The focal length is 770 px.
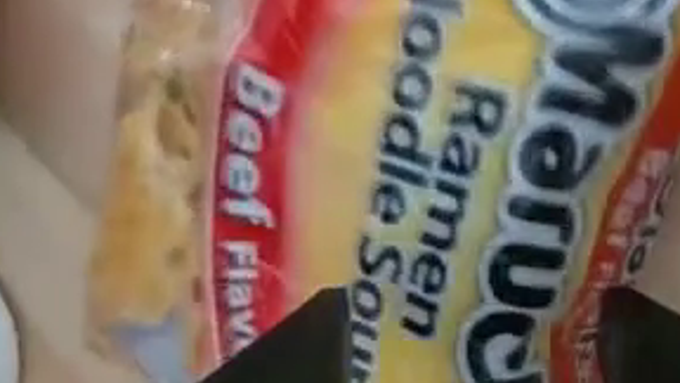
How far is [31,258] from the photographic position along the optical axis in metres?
0.24

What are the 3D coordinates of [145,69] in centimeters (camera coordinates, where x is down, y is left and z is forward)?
(-2.2, 3.4, 13.9)

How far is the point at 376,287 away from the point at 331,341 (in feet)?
0.07

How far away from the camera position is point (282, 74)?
11.6 centimetres

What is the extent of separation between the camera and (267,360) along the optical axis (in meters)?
0.08

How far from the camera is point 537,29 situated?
0.302ft

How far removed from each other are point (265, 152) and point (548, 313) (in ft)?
0.16

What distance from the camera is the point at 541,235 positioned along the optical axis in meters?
0.10

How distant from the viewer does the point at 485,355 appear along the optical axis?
10.3 centimetres

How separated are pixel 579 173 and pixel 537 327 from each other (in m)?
0.02

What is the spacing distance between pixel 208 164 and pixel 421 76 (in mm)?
44

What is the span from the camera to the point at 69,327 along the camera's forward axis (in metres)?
0.23

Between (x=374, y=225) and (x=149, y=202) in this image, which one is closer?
(x=374, y=225)

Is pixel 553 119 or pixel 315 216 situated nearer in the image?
pixel 553 119

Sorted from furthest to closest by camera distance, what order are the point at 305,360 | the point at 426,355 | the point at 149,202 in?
the point at 149,202 → the point at 426,355 → the point at 305,360

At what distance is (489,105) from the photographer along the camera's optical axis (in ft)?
0.32

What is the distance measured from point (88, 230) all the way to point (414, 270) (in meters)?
0.14

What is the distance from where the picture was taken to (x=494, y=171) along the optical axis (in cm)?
9.7

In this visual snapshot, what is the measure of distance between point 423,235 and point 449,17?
1.14 inches

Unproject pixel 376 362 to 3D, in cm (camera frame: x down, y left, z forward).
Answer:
(2.5, -0.6, 11.1)

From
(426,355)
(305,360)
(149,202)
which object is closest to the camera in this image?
(305,360)

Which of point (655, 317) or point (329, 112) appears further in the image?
point (329, 112)

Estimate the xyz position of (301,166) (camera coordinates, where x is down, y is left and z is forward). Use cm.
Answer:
(-0.4, 0.5, 11.6)
